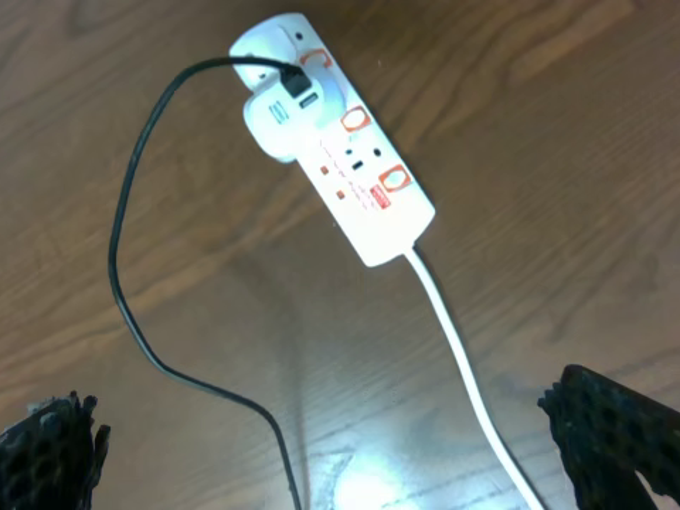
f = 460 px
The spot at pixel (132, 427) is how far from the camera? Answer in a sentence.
That's 0.38 meters.
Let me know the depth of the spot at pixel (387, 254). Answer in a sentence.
It's roughly 0.34 meters from the lens.
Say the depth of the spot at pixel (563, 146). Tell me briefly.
Roughly 0.35 meters.
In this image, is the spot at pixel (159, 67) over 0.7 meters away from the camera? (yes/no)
No
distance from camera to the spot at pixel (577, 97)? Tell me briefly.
Approximately 0.35 meters.
